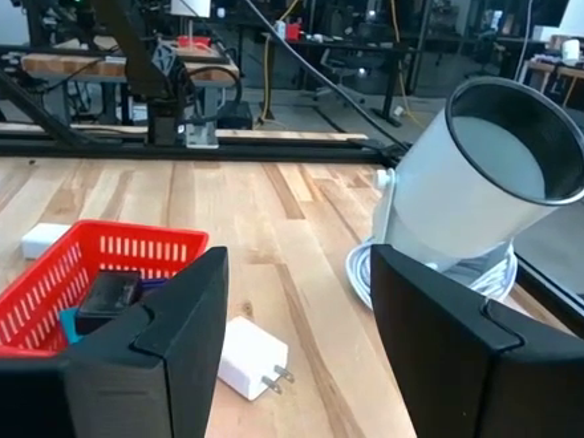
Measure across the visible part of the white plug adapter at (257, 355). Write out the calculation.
Physical span ≈ 4.2 cm
Edge pixels: (235, 389), (271, 335)
Span in the image = √((271 − 235)² + (389 − 335)²) = 65 px
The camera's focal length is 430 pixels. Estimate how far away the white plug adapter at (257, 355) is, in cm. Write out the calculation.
Depth = focal length × physical span ÷ span in the image = 430 × 4.2 ÷ 65 = 27.8 cm
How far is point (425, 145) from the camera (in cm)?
32.8
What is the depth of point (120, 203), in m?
0.534
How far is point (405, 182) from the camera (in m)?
0.346
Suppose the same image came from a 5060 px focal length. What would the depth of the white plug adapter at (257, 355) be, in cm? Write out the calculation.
Depth = focal length × physical span ÷ span in the image = 5060 × 4.2 ÷ 65 = 327.0 cm
